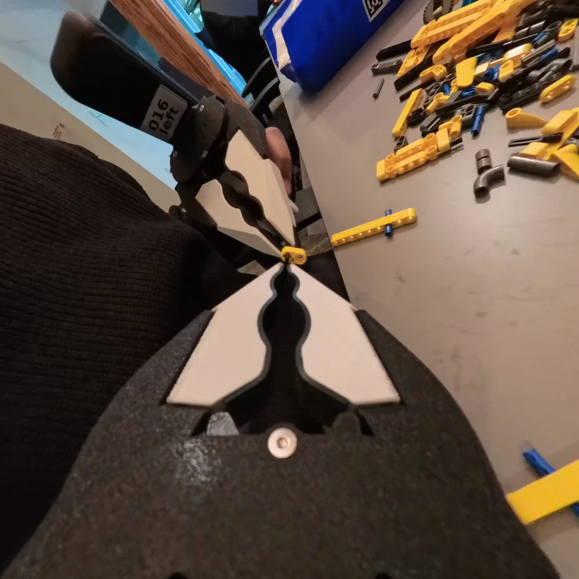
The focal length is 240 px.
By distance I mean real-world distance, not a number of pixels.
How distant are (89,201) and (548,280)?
0.33 metres

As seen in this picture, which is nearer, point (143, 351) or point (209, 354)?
point (209, 354)

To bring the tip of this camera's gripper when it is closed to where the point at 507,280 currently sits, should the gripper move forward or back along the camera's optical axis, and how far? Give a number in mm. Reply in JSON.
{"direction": "back", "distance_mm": 24}

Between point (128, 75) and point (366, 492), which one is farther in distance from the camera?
point (128, 75)

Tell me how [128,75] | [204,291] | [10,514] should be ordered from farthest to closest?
[204,291]
[128,75]
[10,514]

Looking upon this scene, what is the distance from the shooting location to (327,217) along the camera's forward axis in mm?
253

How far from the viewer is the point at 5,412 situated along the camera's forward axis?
0.426 feet

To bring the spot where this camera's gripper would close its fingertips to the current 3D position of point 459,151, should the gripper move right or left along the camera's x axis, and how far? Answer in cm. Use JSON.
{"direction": "right", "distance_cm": 12.9}

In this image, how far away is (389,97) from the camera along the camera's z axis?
0.28 meters

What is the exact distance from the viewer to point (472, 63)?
206 mm

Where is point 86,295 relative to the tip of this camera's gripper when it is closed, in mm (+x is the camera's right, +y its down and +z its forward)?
(-144, 19, 20)

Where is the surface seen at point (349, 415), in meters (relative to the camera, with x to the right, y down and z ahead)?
(0.015, 0.031, 0.060)

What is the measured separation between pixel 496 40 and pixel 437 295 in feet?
0.75

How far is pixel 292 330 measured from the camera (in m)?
0.23

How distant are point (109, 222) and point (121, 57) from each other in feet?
0.42

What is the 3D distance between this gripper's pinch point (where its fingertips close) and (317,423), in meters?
0.13

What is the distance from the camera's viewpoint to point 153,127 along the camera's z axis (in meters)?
0.20

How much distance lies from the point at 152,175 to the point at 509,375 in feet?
12.68

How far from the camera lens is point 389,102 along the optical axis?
273mm

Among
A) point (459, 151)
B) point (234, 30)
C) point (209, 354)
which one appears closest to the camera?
point (209, 354)

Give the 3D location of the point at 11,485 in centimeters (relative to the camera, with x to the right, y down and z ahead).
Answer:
(-14.0, 9.9, 12.3)

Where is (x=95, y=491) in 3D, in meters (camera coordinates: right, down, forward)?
(-0.038, 0.040, 0.048)

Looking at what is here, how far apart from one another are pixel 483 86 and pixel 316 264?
187 mm

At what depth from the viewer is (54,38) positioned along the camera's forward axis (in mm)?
2852

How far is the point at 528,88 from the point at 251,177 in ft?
0.64

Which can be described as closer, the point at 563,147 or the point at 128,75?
the point at 563,147

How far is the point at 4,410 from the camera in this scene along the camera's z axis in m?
0.13
